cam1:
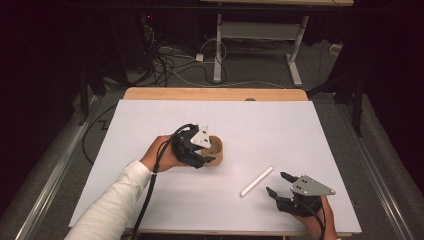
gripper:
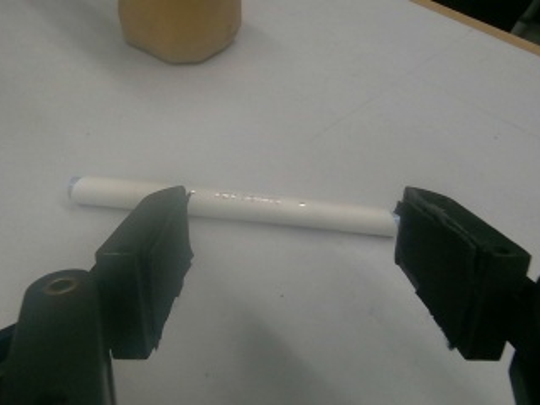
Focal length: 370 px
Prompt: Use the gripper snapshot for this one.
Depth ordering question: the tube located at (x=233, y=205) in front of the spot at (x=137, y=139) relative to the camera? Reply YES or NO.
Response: YES

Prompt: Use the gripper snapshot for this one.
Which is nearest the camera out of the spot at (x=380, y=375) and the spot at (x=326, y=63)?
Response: the spot at (x=380, y=375)

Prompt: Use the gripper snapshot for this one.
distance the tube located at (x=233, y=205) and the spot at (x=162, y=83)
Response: 4.5 inches

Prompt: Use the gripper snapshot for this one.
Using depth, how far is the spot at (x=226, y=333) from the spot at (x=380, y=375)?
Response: 2.3 inches

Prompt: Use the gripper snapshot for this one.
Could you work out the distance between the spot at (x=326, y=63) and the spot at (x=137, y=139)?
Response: 6.2 inches

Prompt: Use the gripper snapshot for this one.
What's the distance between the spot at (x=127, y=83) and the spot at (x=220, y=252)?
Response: 5.2 inches

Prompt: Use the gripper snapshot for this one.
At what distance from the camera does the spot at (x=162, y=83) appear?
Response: 8.9 inches

